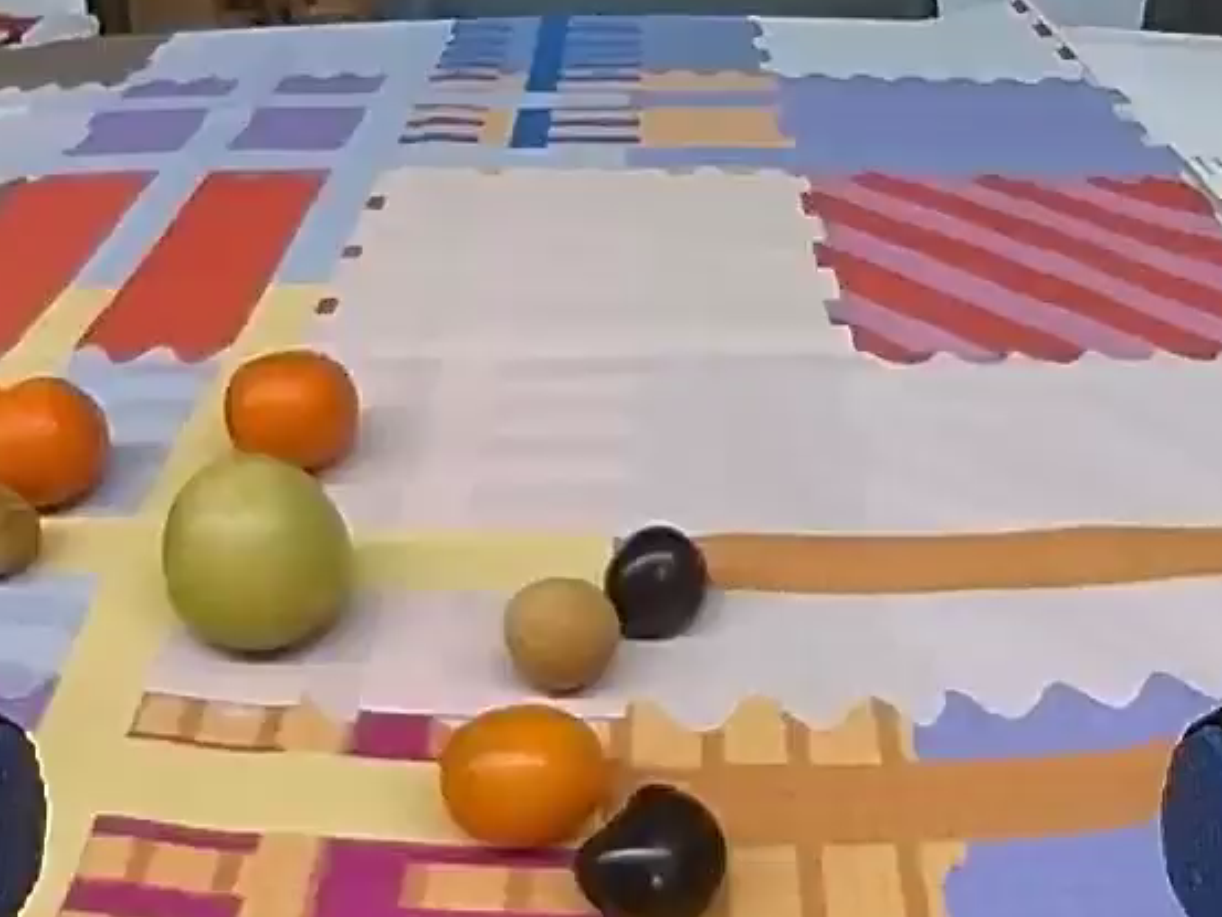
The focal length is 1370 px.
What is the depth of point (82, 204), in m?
0.59
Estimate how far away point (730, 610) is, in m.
0.34
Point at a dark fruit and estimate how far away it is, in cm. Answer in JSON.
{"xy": [664, 856], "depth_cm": 24.7}
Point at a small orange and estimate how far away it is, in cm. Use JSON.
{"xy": [295, 407], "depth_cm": 38.6}
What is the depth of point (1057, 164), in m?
0.63
